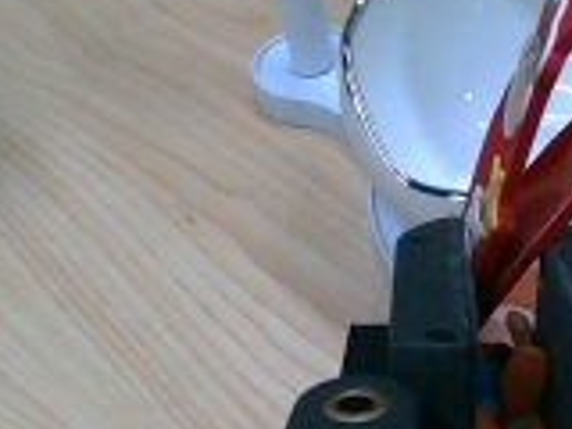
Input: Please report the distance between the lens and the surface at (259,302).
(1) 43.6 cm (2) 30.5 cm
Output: 2
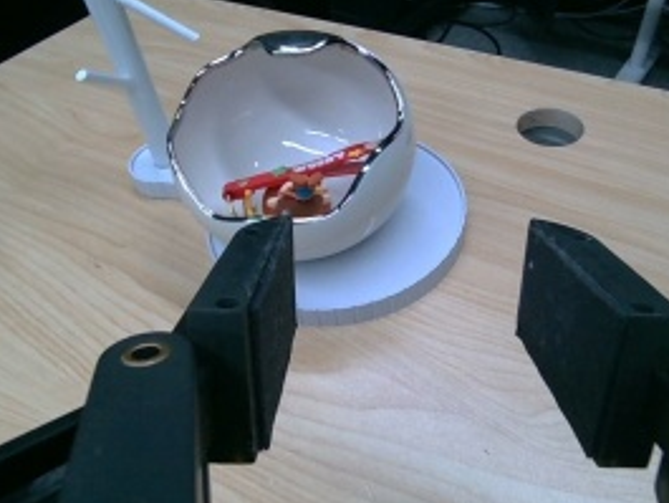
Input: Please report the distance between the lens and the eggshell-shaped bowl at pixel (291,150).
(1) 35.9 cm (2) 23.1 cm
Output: 1
